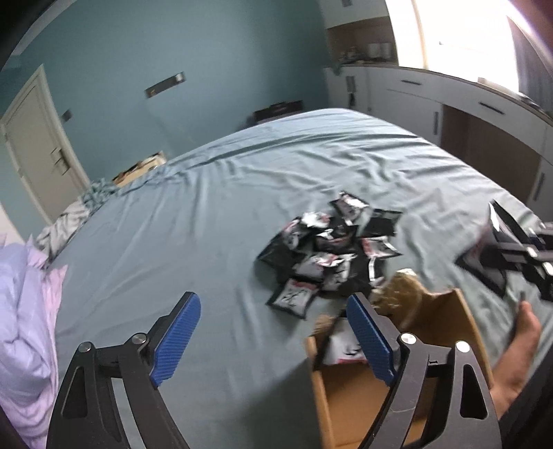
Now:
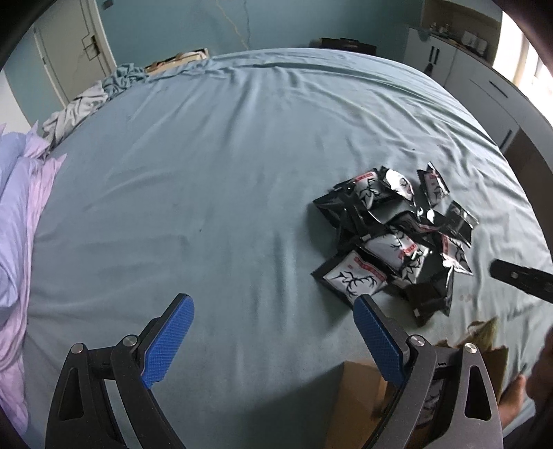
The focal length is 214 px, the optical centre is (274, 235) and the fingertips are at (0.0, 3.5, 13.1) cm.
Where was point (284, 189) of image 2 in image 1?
[236, 256]
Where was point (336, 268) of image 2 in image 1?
[280, 294]
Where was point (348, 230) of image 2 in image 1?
[281, 266]
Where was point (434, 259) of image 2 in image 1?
[362, 258]
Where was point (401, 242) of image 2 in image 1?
[321, 258]
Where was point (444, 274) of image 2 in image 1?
[367, 266]
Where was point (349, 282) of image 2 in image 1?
[289, 299]
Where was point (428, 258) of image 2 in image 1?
[355, 260]
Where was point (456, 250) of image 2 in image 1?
[377, 244]
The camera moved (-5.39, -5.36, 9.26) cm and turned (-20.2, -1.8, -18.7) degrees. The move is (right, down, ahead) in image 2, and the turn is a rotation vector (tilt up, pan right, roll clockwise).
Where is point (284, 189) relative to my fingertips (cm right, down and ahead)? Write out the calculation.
Match in image 1: (236, 256)
Lens distortion: small
Corrected for the turn = (236, 256) rotated by (20.2, 1.8, 18.7) degrees = (249, 168)
Shift in x = 249 - 284 = -35 px
Pixels from centre = 249 - 274 = -25 px
Depth = (focal length × move right - pixels from centre × move ahead) / shift = (214 × (-5.39) - (-25) × 9.26) / (-35) = (-1153.46 - (-231.5)) / (-35) = -921.96 / (-35) = 26.3 cm
Right of the camera = (x - centre x) × depth / focal length = (284 - 274) × 26.3 / 214 = 1.2 cm
Down from the camera = (y - centre y) × depth / focal length = (189 - 235) × 26.3 / 214 = -5.7 cm
Offset = (right, down, depth) - fingertips = (1.2, -5.7, 26.3) - (0.0, 3.5, 13.1) = (1.2, -9.2, 13.2) cm
Is that point where the fingertips would close? no
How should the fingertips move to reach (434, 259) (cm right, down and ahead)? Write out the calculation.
Match in image 1: (362, 258)
Lens distortion: too large to triangulate
Depth by eye ≈ 19.4 cm
Right of the camera ≈ 18.5 cm
Down from the camera ≈ 2.8 cm
Offset = (right, down, depth) - fingertips = (18.5, 2.8, 19.4) - (0.0, 3.5, 13.1) = (18.5, -0.7, 6.3) cm
Is that point where the fingertips would close? no
